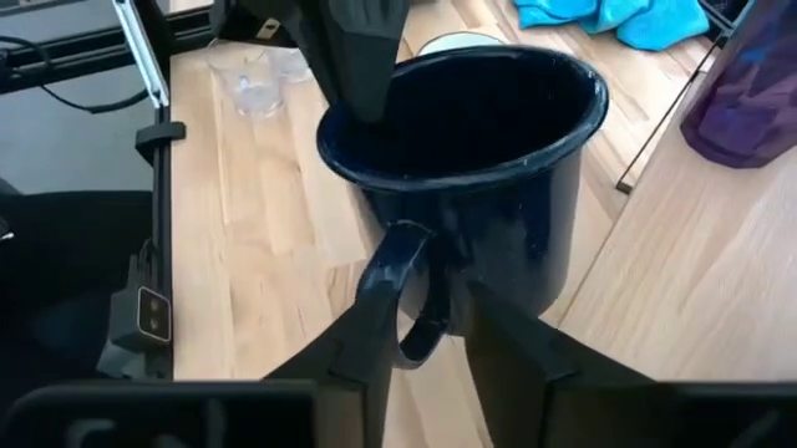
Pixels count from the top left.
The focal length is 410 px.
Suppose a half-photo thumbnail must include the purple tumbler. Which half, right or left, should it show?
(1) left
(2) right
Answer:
(2) right
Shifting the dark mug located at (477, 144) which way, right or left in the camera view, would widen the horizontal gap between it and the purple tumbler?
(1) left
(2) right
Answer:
(1) left
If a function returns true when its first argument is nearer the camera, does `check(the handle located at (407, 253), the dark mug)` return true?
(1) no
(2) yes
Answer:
(2) yes
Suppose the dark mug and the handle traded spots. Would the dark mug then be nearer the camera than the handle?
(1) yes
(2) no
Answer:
(1) yes
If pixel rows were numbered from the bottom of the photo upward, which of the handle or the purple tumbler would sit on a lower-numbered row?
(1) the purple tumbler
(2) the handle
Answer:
(2) the handle
